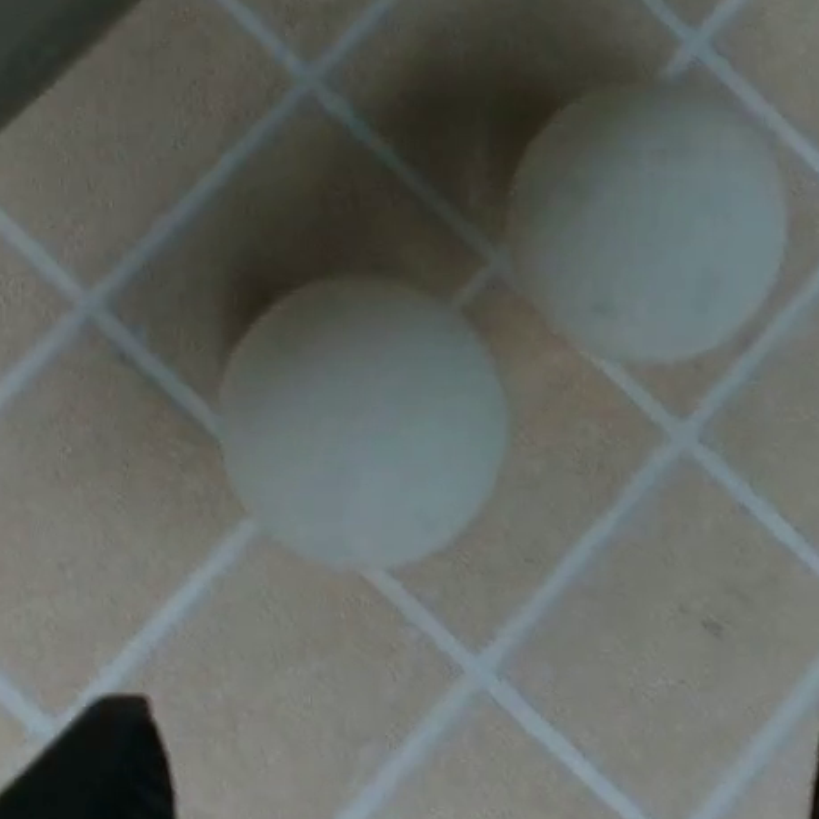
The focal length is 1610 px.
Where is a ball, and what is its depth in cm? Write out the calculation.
Position in the image: (364, 421)
Endpoints: (364, 279), (364, 568)
Size in pixels = 568 - 279 = 289 px
Actual size ≈ 3.9 cm
Depth = focal length * actual size / size in pixels = 1610 * 3.9 / 289 = 21.7 cm
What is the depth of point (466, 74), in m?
0.253
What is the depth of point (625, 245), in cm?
21.7
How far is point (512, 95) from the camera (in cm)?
25.4
